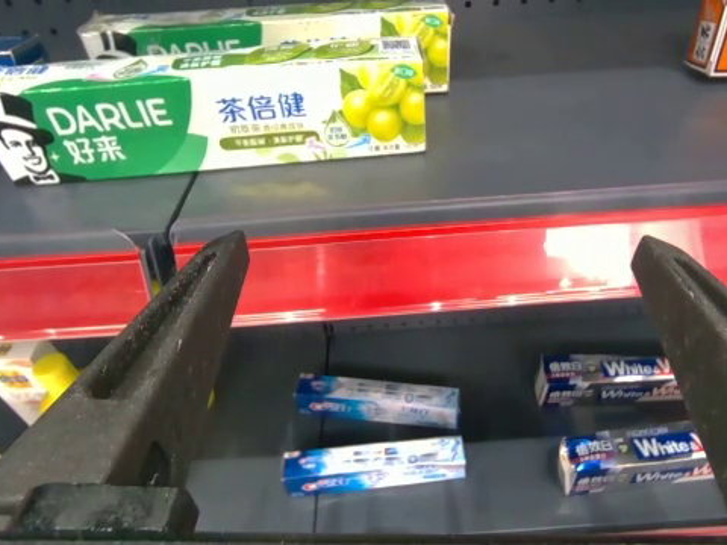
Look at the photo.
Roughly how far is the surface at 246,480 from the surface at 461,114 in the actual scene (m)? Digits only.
0.483

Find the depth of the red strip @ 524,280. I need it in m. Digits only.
0.225

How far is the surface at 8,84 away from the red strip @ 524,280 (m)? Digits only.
0.262

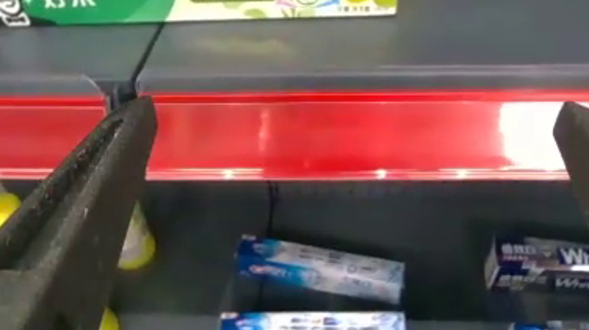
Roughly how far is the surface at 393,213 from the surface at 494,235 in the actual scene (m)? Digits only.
0.133

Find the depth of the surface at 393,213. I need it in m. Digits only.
0.701

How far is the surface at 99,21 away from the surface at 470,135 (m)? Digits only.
0.199

